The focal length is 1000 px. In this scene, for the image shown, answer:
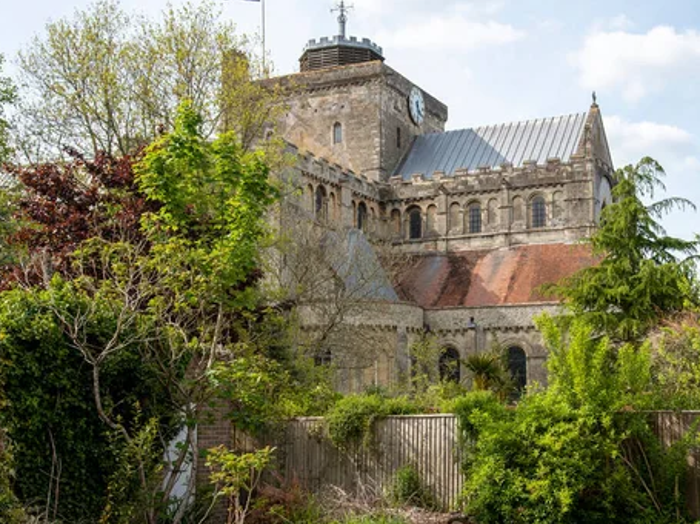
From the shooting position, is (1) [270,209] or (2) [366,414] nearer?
(2) [366,414]

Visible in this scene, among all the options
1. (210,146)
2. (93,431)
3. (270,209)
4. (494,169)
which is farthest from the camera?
(494,169)

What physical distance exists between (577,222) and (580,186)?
1798 mm

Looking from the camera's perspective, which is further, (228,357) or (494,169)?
(494,169)

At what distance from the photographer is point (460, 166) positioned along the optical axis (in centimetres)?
5463

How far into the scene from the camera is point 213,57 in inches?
1231

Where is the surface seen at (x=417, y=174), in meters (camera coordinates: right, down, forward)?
(3.64, -4.71, 53.51)

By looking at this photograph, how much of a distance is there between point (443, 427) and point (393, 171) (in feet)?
128

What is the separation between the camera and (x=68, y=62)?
30869 mm

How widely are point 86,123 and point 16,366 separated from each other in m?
19.2

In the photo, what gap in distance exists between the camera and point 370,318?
39669mm

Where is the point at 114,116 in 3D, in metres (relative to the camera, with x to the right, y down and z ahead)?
(-7.25, -4.51, 31.00)

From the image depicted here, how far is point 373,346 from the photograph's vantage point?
36.9m

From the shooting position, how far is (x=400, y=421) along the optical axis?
18439 millimetres

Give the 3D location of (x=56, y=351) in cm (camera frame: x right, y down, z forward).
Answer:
(-385, 117, 1326)

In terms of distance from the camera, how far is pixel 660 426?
1603 cm

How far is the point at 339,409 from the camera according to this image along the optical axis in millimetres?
18776

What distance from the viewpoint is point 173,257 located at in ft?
49.1

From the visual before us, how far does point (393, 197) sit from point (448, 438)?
36.0 meters

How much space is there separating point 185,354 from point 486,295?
1254 inches

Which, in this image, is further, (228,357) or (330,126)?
(330,126)

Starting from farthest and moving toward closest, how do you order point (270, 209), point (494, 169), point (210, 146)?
point (494, 169)
point (270, 209)
point (210, 146)

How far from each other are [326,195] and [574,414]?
31.7 metres
